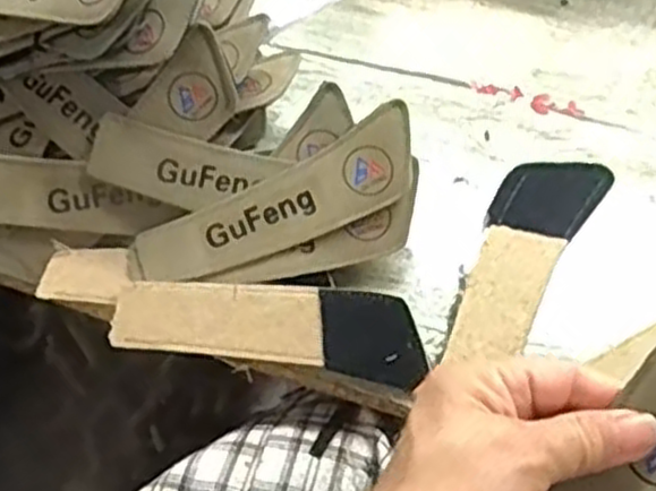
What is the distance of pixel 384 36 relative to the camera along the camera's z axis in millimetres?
557

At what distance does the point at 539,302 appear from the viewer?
0.425 m

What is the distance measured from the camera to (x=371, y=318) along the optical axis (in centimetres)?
41.0

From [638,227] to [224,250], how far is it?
22.3 centimetres

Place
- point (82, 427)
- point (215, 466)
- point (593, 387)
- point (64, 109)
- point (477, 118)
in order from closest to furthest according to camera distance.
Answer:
1. point (593, 387)
2. point (215, 466)
3. point (64, 109)
4. point (477, 118)
5. point (82, 427)

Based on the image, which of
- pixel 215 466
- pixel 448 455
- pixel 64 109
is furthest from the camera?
pixel 64 109

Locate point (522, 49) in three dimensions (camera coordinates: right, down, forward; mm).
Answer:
(127, -128, 542)

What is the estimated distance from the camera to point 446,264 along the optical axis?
0.447m

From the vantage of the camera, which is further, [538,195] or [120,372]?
[120,372]

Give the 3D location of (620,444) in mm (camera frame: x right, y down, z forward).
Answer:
(100, 68, 285)

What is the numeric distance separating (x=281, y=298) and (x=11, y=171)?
0.156 meters

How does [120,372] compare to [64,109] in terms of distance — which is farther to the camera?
[120,372]

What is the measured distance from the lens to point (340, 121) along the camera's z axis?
440mm

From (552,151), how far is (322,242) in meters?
0.157

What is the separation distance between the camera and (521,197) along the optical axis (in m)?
0.466

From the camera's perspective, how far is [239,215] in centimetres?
43.1

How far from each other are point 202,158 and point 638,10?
0.317m

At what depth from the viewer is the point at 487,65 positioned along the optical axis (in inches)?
21.03

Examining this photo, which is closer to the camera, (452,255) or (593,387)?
(593,387)

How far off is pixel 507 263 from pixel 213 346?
6.33 inches

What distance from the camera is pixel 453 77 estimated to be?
1.749ft

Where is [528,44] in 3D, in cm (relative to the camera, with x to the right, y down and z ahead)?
(13.1, -13.2, 54.4)

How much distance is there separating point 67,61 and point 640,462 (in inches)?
13.24
